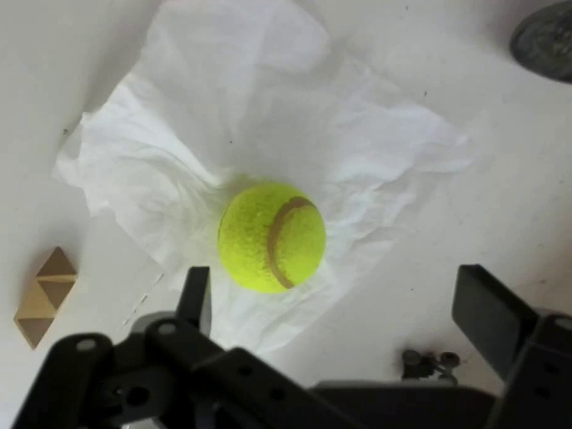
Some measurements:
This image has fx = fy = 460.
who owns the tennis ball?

the photo can't tell me who it belongs to.

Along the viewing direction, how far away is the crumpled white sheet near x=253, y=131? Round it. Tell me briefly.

Approximately 27 centimetres.

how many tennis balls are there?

just one

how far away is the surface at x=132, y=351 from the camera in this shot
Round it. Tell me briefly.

Roughly 11 centimetres.

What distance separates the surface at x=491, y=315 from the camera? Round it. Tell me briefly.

Roughly 14 centimetres from the viewpoint.

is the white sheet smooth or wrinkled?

wrinkled

